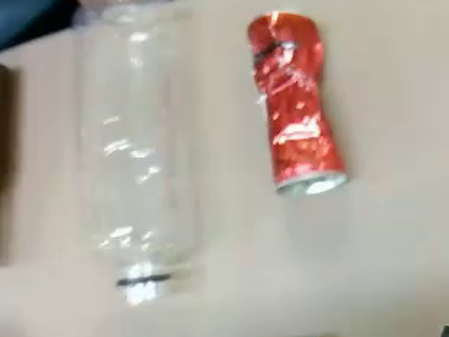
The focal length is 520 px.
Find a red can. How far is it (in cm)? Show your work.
Position in the image: (296, 100)
Edge pixels: (279, 11), (313, 195)
Size in pixels = √((313 - 279)² + (195 - 11)²) = 187 px
Physical size ≈ 13.7 cm
Distance from the camera = focal length × physical size / size in pixels = 520 × 13.7 / 187 = 38.1 cm
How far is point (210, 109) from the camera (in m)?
0.402
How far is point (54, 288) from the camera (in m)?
0.417
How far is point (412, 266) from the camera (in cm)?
35.7
